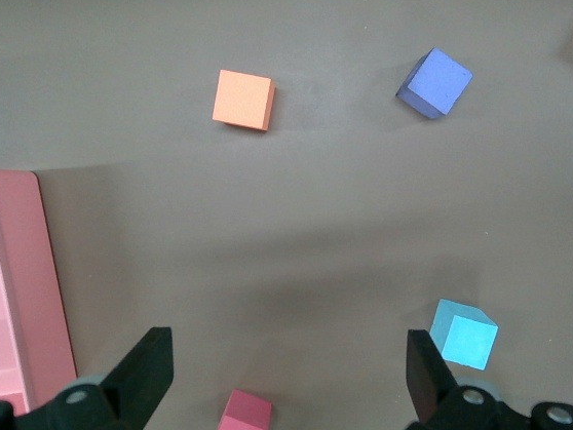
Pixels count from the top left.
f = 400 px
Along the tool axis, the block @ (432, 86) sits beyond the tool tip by 32.0 cm.
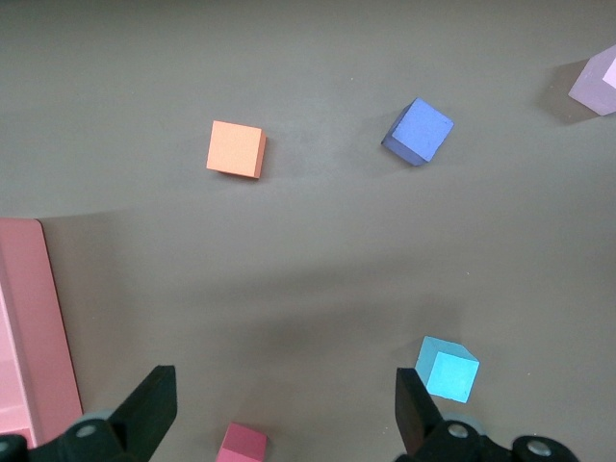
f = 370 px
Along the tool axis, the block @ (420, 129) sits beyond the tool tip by 31.3 cm.
